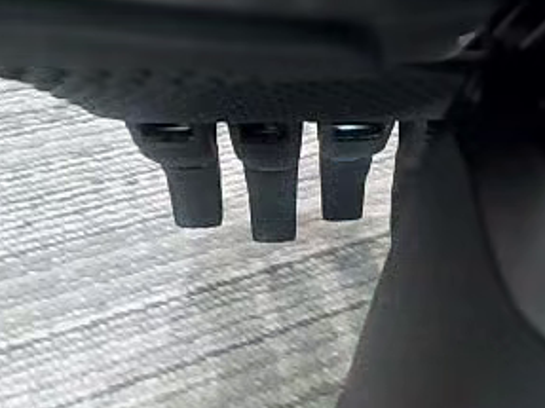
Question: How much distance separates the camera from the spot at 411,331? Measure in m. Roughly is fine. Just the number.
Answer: 0.07

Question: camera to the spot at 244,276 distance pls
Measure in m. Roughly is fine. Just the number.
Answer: 0.23

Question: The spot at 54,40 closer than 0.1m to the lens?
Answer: yes

